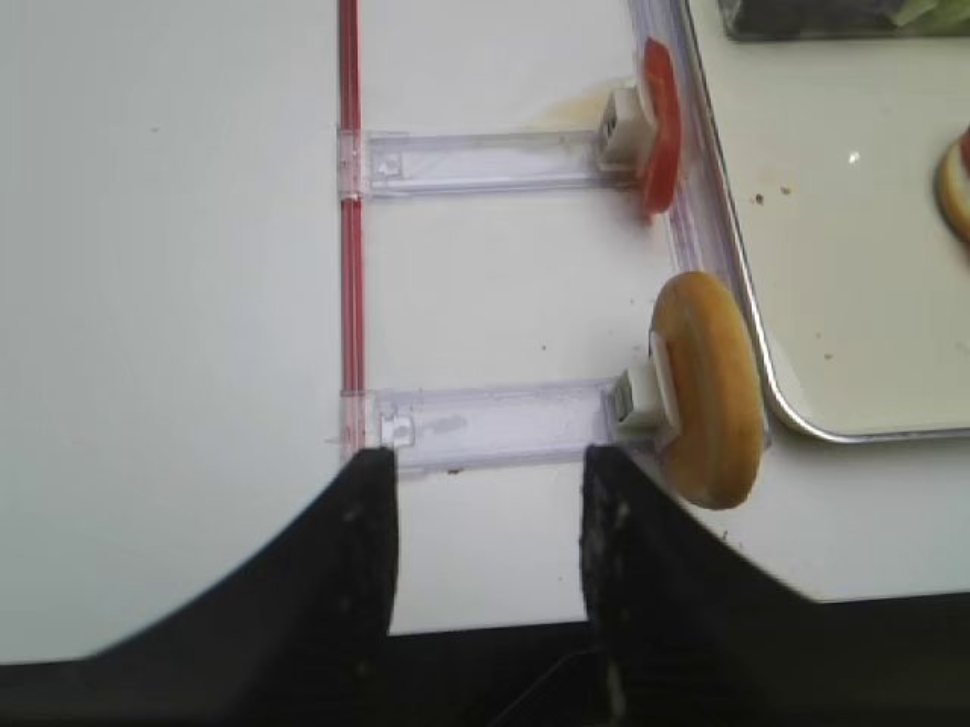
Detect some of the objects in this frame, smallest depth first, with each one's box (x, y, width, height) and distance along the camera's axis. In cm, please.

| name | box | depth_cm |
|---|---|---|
| clear plastic rail | [344, 379, 274, 94] | 33.5 |
| red tomato slice | [640, 39, 42, 181] | 33.9 |
| clear plastic rail | [340, 130, 295, 68] | 38.5 |

